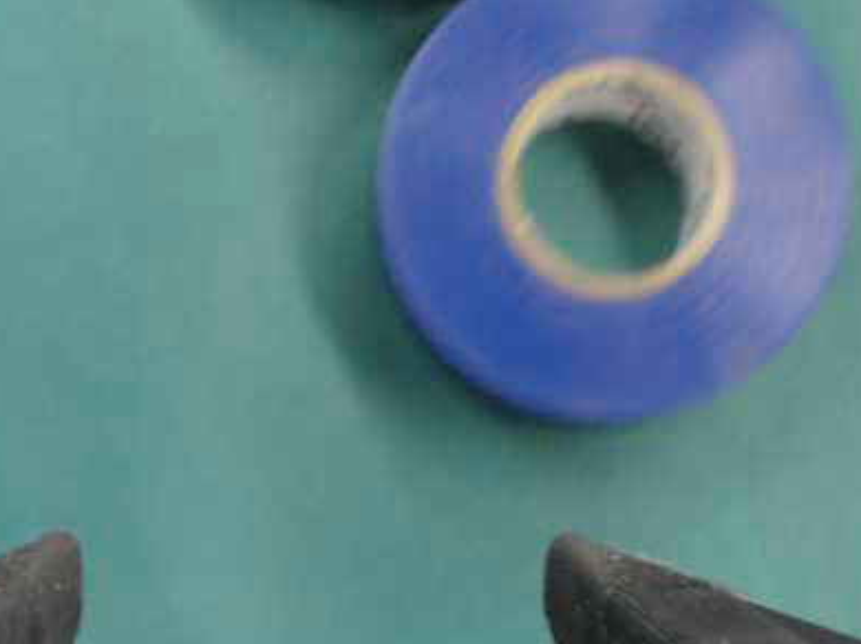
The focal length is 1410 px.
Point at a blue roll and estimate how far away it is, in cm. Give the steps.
Location: (709, 76)
Edges: (380, 208), (848, 208)
Size in pixels = 848 − 380 = 468 px
True size ≈ 7.5 cm
Depth = focal length × true size ÷ size in pixels = 1410 × 7.5 ÷ 468 = 22.6 cm
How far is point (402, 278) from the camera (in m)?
0.223
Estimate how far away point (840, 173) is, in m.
0.224
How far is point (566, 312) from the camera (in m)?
0.223
